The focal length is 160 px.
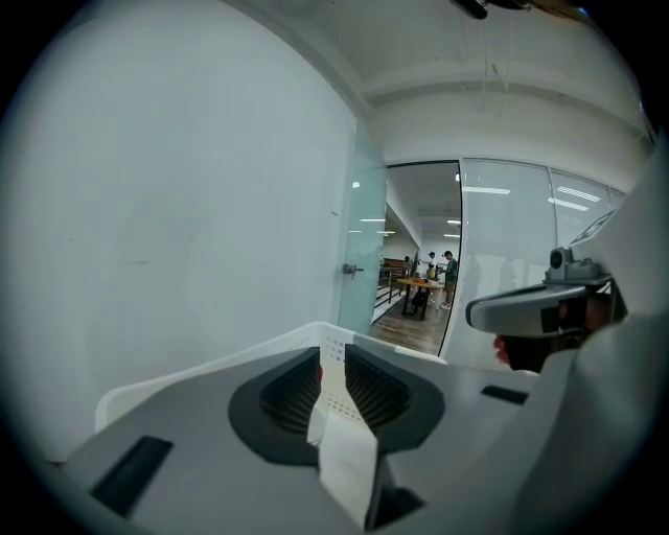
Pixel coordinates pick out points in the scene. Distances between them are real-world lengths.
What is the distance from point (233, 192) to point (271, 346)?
0.620 metres

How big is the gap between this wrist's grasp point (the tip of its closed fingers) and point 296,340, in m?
0.200

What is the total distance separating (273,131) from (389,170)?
5.674 feet

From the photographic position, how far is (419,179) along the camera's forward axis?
79.29 inches

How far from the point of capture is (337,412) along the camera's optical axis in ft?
0.946

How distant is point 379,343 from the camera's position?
0.262 meters

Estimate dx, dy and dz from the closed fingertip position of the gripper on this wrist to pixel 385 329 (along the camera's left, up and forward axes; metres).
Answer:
(-0.836, -0.941, 2.274)

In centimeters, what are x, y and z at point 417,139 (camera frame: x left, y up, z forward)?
(-103.2, 157.1, 147.1)

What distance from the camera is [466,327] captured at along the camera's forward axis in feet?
4.265

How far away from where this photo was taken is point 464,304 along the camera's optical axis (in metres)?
1.329

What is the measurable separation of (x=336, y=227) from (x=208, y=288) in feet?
3.021

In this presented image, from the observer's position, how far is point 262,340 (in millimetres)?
760

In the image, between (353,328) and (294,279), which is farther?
(353,328)

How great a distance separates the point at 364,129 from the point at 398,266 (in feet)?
9.539

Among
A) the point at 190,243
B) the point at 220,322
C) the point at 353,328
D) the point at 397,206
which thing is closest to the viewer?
the point at 190,243

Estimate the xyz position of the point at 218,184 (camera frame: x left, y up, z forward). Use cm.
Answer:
(44.0, 32.5, 49.1)

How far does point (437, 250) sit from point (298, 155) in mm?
3627

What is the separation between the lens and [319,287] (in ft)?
3.584

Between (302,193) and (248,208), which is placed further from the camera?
(302,193)

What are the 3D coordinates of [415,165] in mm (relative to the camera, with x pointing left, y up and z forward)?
(-985, 1225, 1564)

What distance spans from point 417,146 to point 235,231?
83.82 inches

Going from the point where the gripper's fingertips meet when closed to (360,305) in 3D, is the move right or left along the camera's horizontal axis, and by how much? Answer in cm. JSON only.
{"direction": "right", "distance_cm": 25.6}

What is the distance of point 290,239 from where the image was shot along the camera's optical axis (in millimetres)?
830

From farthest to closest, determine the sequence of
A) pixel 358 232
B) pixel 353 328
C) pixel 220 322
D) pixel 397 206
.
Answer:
pixel 397 206 → pixel 353 328 → pixel 358 232 → pixel 220 322

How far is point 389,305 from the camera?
139.35 inches

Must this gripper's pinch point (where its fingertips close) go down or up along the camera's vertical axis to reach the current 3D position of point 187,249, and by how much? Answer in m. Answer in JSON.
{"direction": "up", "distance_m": 0.121}

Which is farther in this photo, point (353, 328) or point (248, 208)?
point (353, 328)
